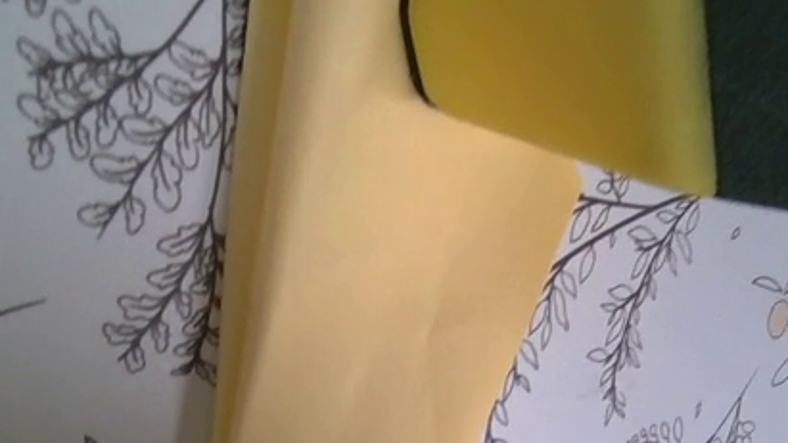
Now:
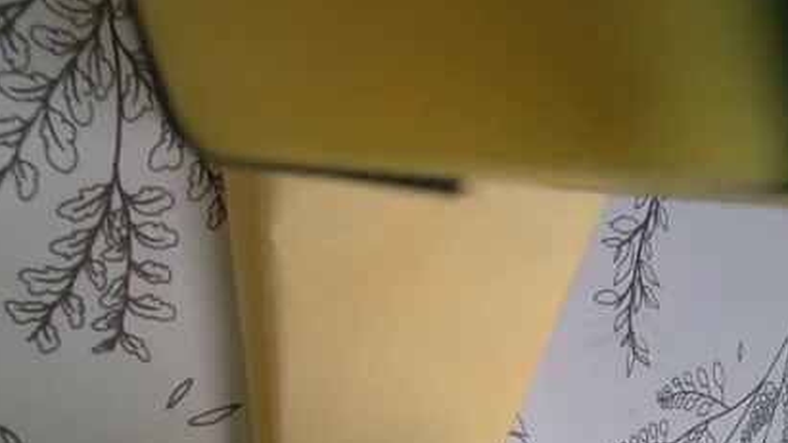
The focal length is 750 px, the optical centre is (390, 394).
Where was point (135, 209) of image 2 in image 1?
[222, 249]
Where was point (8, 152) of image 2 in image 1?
[122, 189]
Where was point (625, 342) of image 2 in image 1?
[607, 395]
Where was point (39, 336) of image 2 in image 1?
[128, 357]
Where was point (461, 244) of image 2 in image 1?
[488, 301]
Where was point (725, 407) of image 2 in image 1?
out of view
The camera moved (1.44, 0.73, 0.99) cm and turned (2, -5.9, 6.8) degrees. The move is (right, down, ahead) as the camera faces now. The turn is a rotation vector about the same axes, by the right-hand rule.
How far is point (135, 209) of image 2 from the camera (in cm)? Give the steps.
Same point in image 1: (222, 249)
Lens distortion: small
With the camera's turn undone = (222, 249) rotated by (-2, 5.9, -6.8) degrees = (288, 294)
Disparity in x = 288 - 135 = 153 px
Pixels from centre = 288 - 390 = -102 px
Depth = (focal length * move right - pixels from centre * move ahead) / disparity = (750 * 1.44 - (-102) * 0.99) / 153 = (1080 - (-100.98)) / 153 = 1180.98 / 153 = 7.7 cm
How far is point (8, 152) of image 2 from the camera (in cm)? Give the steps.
Same point in image 1: (122, 189)
Lens distortion: small
With the camera's turn undone = (122, 189) rotated by (-2, 5.9, -6.8) degrees = (188, 250)
Disparity in x = 188 - 8 = 180 px
Pixels from centre = 188 - 390 = -202 px
Depth = (focal length * move right - pixels from centre * move ahead) / disparity = (750 * 1.44 - (-202) * 0.99) / 180 = (1080 - (-199.98)) / 180 = 1279.98 / 180 = 7.1 cm
